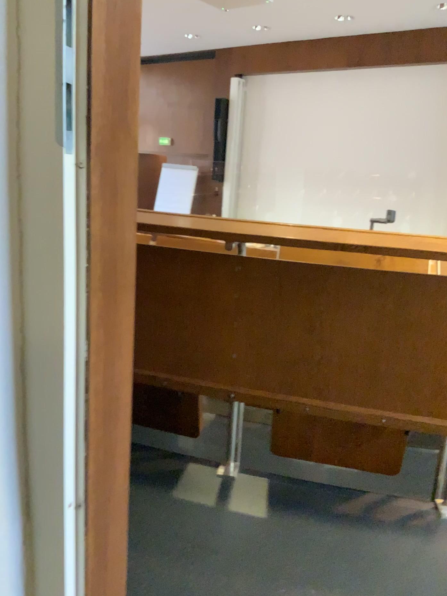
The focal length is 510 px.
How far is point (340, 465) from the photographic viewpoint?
5.57 ft

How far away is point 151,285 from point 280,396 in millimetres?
500

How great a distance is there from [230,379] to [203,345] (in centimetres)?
13

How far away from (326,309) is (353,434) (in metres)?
0.46

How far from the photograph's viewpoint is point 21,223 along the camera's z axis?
516 mm

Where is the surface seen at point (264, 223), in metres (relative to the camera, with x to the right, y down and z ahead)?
(0.10, -0.19, 1.31)

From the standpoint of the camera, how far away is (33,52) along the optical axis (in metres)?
0.47

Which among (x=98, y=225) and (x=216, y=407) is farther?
(x=216, y=407)

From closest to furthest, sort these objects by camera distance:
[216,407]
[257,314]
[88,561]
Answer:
[88,561]
[257,314]
[216,407]

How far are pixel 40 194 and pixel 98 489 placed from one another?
36 centimetres

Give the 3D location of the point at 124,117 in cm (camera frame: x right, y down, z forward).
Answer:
(-11, -20, 56)

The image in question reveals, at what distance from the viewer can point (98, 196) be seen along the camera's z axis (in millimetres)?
540

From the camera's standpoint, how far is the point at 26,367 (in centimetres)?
55

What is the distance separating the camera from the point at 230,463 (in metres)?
1.63

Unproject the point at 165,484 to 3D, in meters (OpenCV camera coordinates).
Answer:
(-0.17, 0.55, 1.51)

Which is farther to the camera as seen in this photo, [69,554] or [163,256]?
[163,256]

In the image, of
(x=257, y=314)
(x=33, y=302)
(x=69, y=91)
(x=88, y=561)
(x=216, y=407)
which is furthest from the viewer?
(x=216, y=407)

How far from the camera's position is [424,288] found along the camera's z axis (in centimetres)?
132

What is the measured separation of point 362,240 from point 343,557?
78 centimetres

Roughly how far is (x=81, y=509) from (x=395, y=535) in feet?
3.45

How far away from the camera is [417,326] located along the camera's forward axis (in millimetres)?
1362

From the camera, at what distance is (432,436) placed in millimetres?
2150

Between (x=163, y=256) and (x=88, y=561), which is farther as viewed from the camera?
(x=163, y=256)
